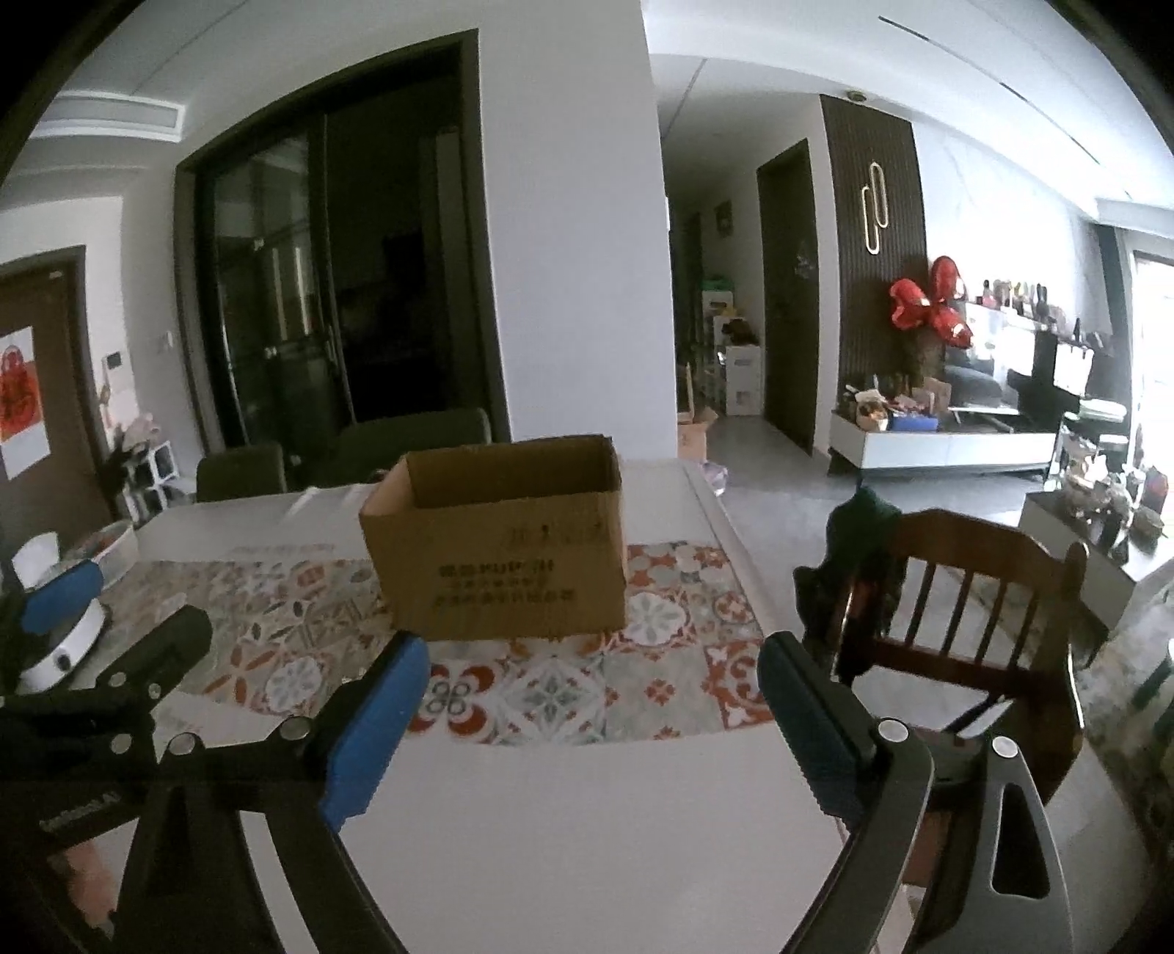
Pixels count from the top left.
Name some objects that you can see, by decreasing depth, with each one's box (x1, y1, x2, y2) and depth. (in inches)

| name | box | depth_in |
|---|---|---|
| white storage box | [701, 291, 734, 317] | 147.7 |
| white storage box | [721, 345, 762, 415] | 132.9 |
| brown cardboard box | [677, 364, 718, 462] | 77.7 |
| white tv cabinet | [829, 413, 1055, 478] | 77.5 |
| brown cardboard box | [922, 376, 952, 421] | 76.0 |
| red foil balloon | [890, 256, 971, 348] | 72.9 |
| dark green chair | [315, 407, 491, 487] | 34.6 |
| dark green chair | [196, 443, 288, 503] | 34.0 |
| patterned table runner | [74, 542, 770, 745] | 17.1 |
| brown cardboard box | [360, 436, 626, 640] | 14.4 |

